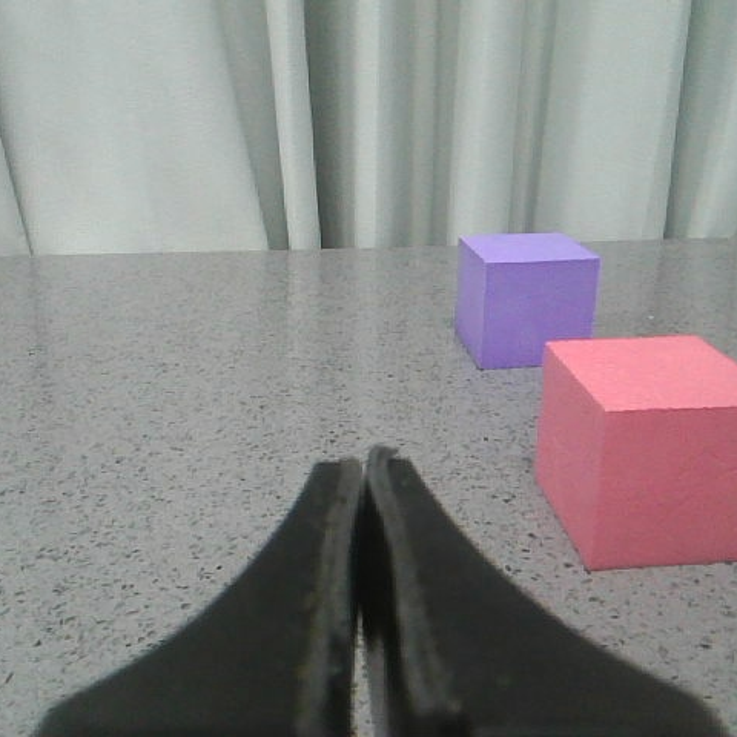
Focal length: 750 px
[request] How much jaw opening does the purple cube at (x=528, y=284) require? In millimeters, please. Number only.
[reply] 78
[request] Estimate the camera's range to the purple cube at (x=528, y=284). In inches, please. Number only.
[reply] 15.4
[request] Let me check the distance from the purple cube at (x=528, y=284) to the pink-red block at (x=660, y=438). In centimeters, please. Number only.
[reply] 16.6
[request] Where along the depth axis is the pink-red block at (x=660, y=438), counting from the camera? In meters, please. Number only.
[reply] 0.235
